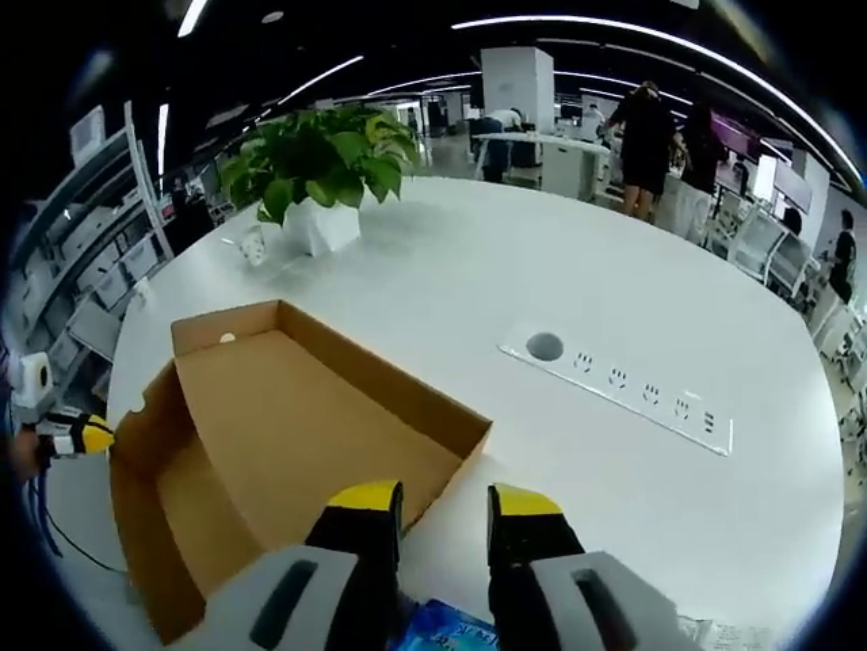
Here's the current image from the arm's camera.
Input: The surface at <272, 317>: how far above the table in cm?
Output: 4.2 centimeters
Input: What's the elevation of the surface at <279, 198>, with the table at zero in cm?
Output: 15.8 centimeters
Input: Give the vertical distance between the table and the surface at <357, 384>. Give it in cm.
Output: 1.9 centimeters
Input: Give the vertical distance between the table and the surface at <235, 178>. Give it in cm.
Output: 21.6 centimeters
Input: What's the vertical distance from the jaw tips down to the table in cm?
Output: 9.1 centimeters
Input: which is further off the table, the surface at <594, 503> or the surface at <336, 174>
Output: the surface at <336, 174>
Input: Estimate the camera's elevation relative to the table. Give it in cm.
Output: 22.2 centimeters
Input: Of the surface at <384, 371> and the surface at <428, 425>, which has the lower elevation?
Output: the surface at <428, 425>
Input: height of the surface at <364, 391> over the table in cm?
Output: 1.7 centimeters
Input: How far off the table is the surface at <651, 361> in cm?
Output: 0.0 centimeters
